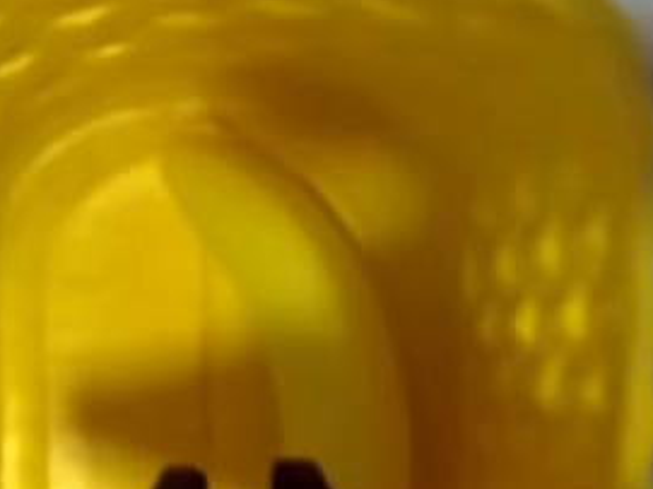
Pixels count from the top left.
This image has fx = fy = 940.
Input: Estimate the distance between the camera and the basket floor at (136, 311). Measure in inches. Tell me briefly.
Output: Its depth is about 9.5 inches.
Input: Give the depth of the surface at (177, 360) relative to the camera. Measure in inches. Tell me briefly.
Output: 9.4 inches from the camera.
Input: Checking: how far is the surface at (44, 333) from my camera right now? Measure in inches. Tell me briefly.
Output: 9.5 inches or so.
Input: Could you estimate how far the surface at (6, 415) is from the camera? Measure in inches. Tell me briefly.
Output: The depth is 9.3 inches.
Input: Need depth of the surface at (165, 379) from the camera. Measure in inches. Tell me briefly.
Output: The surface at (165, 379) sits about 9.4 inches away.
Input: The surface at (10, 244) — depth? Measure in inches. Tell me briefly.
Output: I'd say 9.2 inches.
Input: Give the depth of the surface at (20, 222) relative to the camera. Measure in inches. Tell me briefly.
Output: I'd estimate 9.2 inches.
